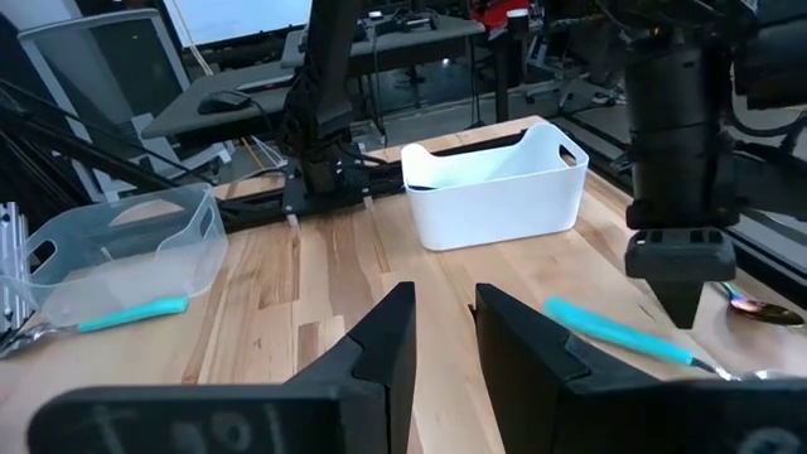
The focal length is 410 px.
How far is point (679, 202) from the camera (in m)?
0.276
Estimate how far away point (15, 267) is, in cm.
46.9
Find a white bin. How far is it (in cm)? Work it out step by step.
Pixel: (497, 194)
Edge pixels: (409, 200), (585, 171)
Size in pixels = sqrt((585 - 409)^2 + (200 - 171)^2) = 178 px
True size ≈ 18.3 cm
Distance = focal length * true size / size in pixels = 410 * 18.3 / 178 = 42.2 cm
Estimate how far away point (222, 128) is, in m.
0.871
